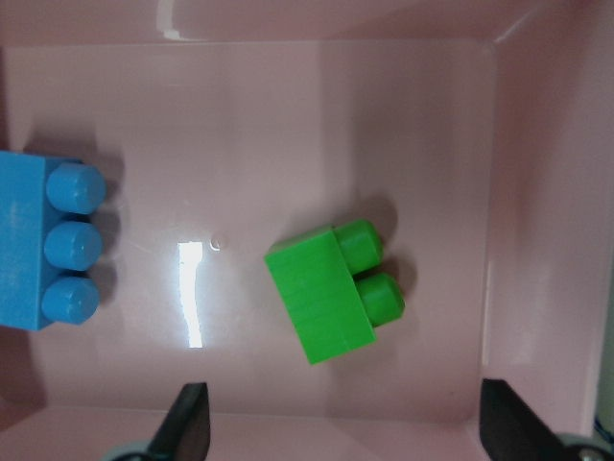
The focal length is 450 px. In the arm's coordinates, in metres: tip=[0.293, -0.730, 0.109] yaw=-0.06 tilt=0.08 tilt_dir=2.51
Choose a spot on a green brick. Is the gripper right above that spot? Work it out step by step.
Green brick: at (330, 294)
Spot straight below the gripper: (341, 333)
Error right in the image ~ -0.005 m
Error up in the image ~ 0.020 m
Image right, in the arm's axes = (cos(yaw), sin(yaw)) = (cos(-0.06), sin(-0.06)) = (0.998, -0.060)
Image up, in the arm's axes = (-sin(yaw), cos(yaw)) = (0.060, 0.998)
Move = error right * image right + error up * image up = -0.005 * (0.998, -0.060) + 0.020 * (0.060, 0.998) = (-0.004, 0.020) m
Goal = tip + move = (0.293, -0.730) + (-0.004, 0.020) = (0.289, -0.710) m
Length of the move = sqrt((-0.004)**2 + 0.020**2) = 0.02040 m
Lined up (within 0.02 m)? 0.02040 >= 0.02, so no
